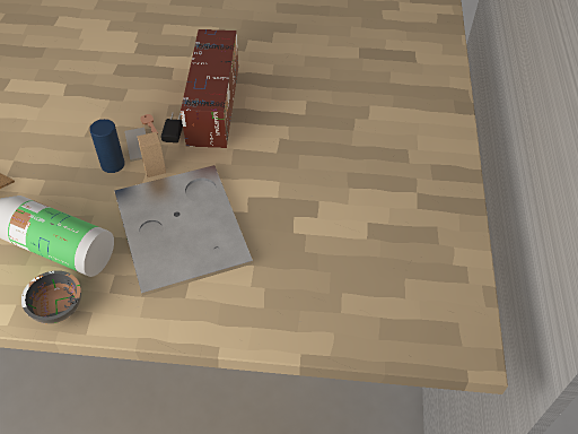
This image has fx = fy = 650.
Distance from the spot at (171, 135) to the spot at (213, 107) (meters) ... 0.10
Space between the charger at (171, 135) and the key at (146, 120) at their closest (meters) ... 0.01
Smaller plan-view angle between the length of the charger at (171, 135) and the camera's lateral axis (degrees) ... 85
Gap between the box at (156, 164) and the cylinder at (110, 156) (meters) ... 0.03
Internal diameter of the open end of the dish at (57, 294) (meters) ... 0.07
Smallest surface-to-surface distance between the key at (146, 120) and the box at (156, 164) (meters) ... 0.06
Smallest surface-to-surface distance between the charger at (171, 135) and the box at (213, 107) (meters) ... 0.01
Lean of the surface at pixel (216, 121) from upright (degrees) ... 0
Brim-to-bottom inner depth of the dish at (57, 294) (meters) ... 0.02
